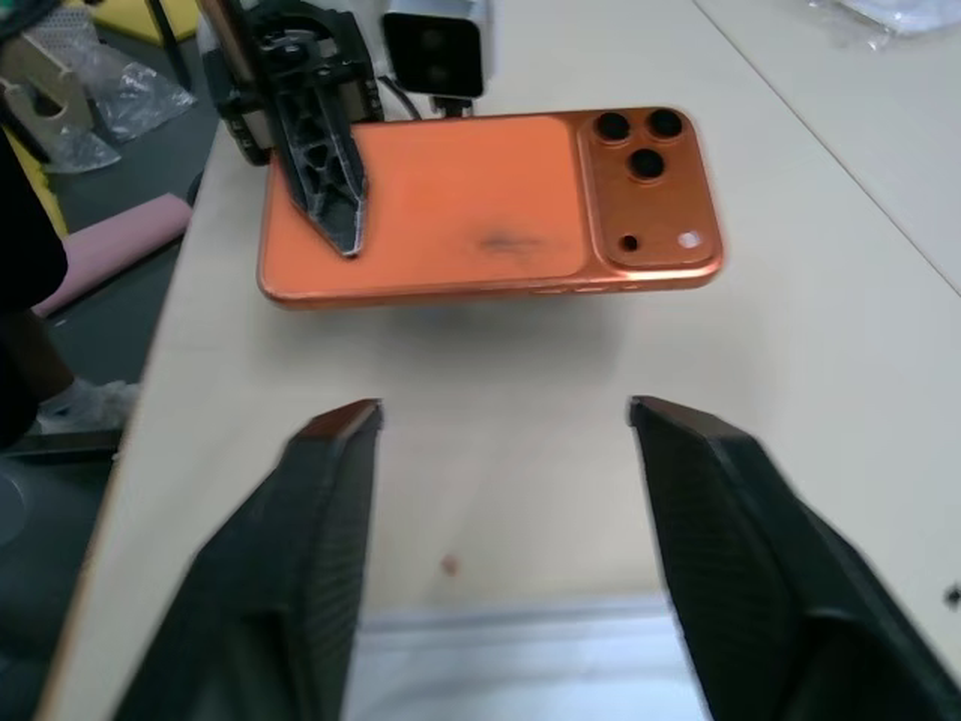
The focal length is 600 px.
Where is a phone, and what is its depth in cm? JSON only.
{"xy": [581, 202], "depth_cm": 20.7}
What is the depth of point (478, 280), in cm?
19.3
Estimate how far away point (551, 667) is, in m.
0.19
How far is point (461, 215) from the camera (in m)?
0.20
